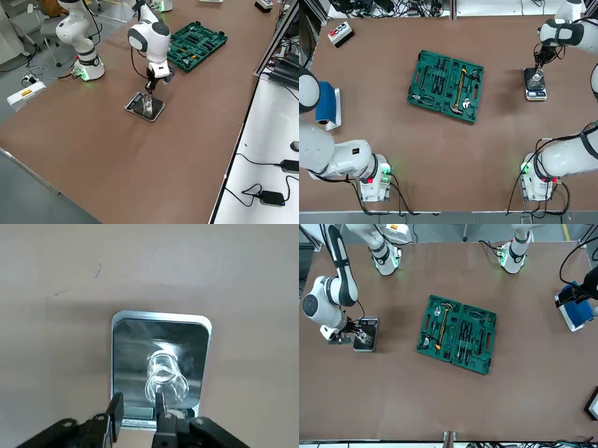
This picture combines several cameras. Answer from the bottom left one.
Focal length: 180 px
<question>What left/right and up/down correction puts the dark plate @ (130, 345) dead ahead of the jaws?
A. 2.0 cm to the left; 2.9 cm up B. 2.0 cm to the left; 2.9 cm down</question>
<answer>A.</answer>
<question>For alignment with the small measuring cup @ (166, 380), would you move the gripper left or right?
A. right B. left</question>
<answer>A.</answer>
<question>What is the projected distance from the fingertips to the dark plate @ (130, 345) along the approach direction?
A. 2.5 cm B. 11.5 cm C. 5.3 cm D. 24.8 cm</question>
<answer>B.</answer>
